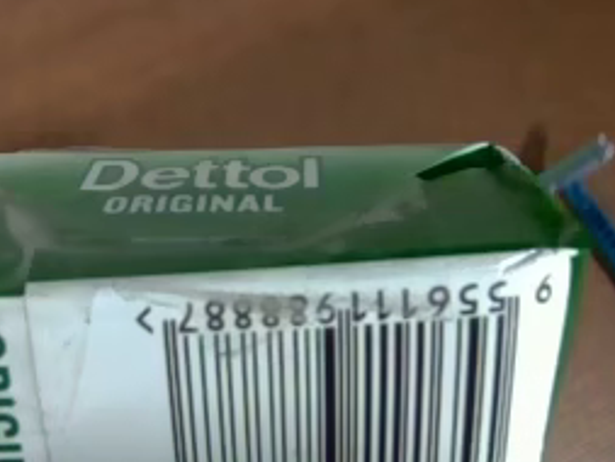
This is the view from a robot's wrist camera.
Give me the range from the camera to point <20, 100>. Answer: 13.6 inches
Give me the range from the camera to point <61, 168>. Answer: 3.0 inches
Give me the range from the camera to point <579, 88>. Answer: 15.6 inches
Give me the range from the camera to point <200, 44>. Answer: 14.5 inches
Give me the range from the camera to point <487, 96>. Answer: 15.3 inches
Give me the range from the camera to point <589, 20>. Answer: 16.1 inches
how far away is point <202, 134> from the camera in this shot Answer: 14.1 inches
